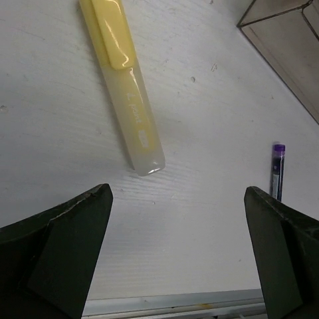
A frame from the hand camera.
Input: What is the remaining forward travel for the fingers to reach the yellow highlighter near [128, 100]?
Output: 0.056 m.
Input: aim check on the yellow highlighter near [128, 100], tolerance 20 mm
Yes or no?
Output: No.
